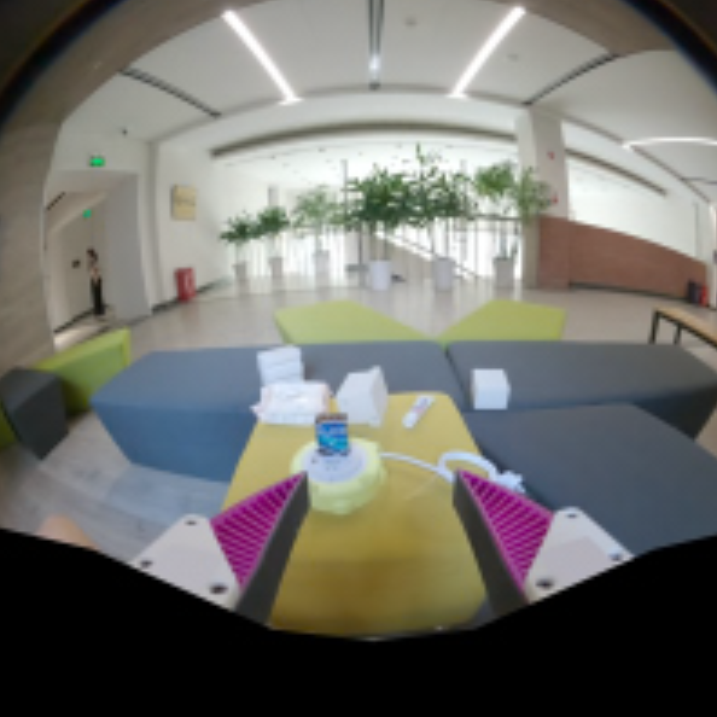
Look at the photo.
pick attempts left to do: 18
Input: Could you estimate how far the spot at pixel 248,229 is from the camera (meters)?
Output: Approximately 5.56m.
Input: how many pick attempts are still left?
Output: 18 pick attempts
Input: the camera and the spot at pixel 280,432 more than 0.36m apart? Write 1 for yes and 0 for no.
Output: 1
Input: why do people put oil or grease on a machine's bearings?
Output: it cuts down friction and wear so the parts turn smoothly.
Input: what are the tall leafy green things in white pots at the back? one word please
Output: plants
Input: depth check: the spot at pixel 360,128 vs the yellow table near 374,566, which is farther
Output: I think the spot at pixel 360,128.
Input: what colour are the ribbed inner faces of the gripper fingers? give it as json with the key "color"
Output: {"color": "magenta"}
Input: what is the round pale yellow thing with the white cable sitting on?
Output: the yellow table
